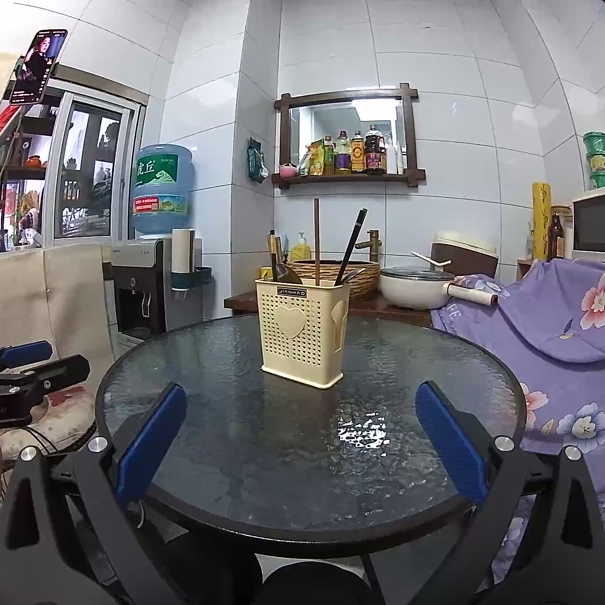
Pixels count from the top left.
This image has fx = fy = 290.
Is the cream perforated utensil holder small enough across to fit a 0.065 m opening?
no
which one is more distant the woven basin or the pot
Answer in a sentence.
Of the woven basin and the pot, the camera is farther from the woven basin.
